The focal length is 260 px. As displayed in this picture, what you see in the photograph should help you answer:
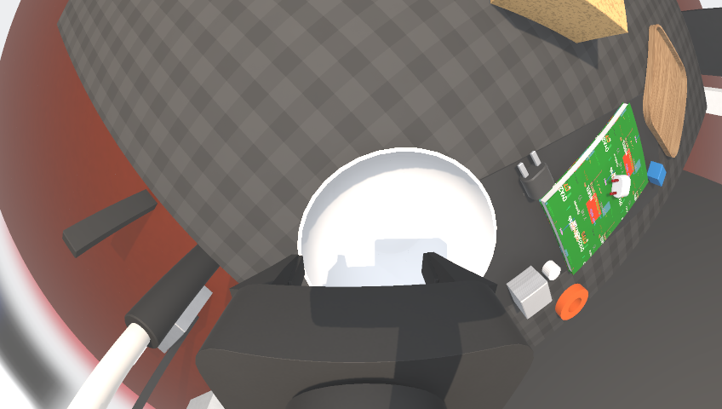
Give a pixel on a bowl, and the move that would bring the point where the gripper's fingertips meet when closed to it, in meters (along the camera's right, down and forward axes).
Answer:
(395, 220), offset (0.036, -0.017, 0.133)

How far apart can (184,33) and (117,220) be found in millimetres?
1050

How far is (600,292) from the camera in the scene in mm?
522

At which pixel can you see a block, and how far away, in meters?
[530,291], 0.275 meters

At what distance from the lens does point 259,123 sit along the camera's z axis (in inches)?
9.78

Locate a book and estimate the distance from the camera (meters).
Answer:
(590, 187), 0.257 meters

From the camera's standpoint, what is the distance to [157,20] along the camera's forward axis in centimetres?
19.7

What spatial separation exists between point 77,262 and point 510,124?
9.078 ft

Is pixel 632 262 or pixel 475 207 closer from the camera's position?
pixel 475 207

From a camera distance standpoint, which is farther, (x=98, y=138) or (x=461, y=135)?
(x=98, y=138)

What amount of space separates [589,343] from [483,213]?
26.79 inches

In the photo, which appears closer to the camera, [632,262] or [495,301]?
[495,301]

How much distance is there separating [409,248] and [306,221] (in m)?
0.129

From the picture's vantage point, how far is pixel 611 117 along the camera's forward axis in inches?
9.38

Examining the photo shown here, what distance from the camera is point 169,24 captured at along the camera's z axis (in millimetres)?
201

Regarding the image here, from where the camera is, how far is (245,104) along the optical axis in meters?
0.241

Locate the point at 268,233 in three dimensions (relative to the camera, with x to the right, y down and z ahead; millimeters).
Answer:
(-107, 34, 288)

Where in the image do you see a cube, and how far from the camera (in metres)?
(653, 175), 0.248 metres

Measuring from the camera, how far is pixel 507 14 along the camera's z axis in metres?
0.208

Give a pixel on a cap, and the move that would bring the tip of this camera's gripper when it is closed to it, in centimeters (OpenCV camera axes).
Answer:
[551,270], offset (26.7, 5.9, 14.7)

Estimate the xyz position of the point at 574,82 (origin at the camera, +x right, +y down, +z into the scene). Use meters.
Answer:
(0.274, -0.157, 0.230)

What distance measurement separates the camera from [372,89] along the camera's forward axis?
0.789 ft

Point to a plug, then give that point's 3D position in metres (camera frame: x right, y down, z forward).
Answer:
[535, 177], at (0.192, -0.029, 0.241)
